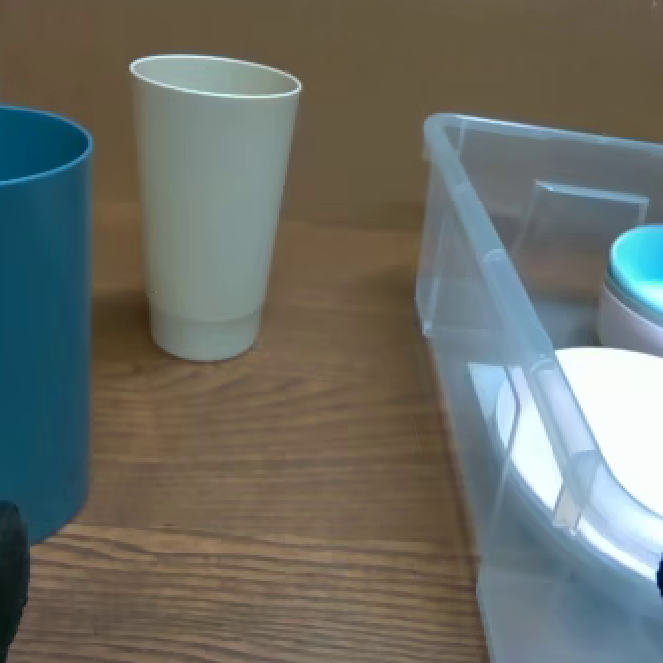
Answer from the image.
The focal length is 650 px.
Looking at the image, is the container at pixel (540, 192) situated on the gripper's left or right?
right
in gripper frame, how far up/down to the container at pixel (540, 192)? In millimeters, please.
down by 65
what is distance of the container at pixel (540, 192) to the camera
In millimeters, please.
487
